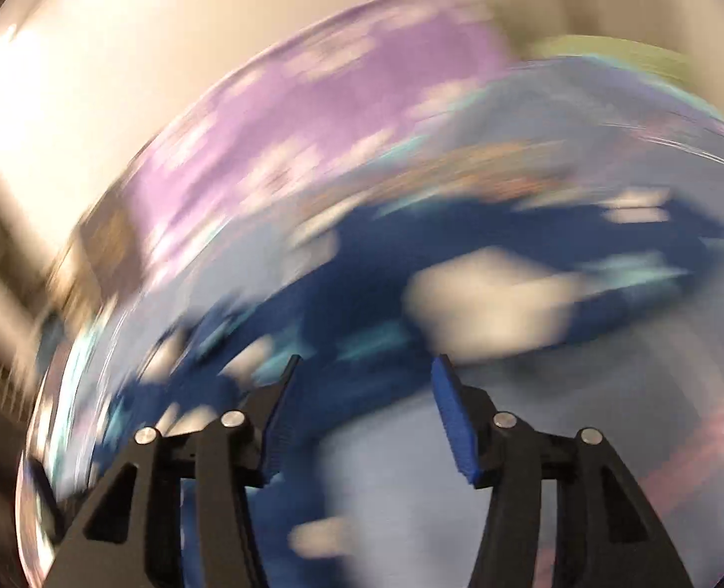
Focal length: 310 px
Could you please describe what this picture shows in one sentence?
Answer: A blurry, tilted view shows a black two-fingered gripper above a dark blue cloth with pale patches, lying on a greyish-blue surface with a purple patterned fabric behind it.
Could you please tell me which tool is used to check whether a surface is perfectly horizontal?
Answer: A spirit level
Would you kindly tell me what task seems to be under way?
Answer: The gripper seems to be getting ready to handle some fabric, though the blur makes the exact task unclear.
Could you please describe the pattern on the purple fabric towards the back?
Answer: It has pale, flower-like shapes scattered across it.
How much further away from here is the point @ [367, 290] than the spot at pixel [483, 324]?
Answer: 0.041 m.
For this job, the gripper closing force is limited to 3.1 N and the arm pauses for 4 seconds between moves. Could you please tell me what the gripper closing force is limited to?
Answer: 3.1 N
